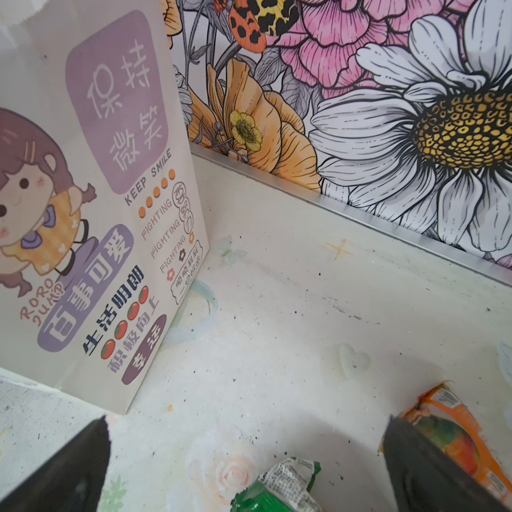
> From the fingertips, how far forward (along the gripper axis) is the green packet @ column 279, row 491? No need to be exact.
Around 0.05 meters to go.
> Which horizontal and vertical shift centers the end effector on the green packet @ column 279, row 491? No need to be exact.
0.02 meters to the right and 0.13 meters down.
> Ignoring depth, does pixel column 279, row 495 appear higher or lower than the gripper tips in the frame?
In the frame, pixel column 279, row 495 appears lower than the gripper tips.
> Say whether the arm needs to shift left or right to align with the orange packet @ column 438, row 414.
Right, no doubt.
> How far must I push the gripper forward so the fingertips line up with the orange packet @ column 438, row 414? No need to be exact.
Close to 0.09 meters.
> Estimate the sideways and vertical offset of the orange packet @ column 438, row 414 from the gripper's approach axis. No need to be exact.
Shift 0.15 meters to the right and 0.10 meters down.
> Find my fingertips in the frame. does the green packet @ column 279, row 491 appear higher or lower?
In the frame, the green packet @ column 279, row 491 appears lower than the fingertips.
